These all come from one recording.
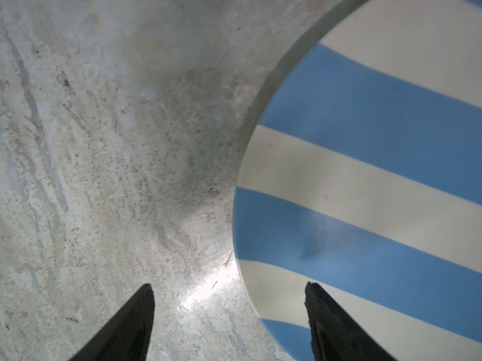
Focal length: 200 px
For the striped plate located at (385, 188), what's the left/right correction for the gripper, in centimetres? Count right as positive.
+7.9
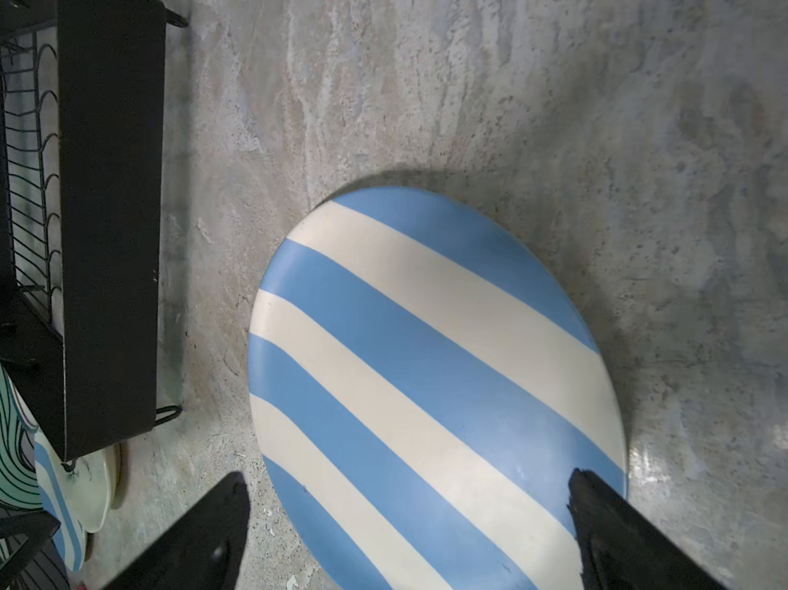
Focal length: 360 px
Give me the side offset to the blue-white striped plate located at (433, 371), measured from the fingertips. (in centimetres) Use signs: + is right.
+1.4
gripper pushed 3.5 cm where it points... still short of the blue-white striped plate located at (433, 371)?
Yes.
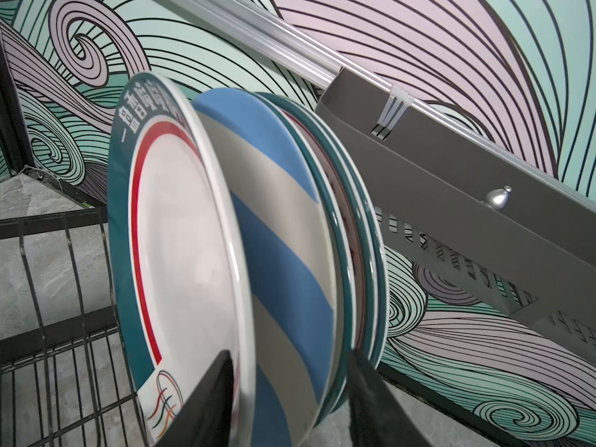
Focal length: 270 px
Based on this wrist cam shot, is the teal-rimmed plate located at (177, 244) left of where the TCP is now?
Yes.
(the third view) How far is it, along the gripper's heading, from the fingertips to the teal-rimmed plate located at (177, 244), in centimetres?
7.9
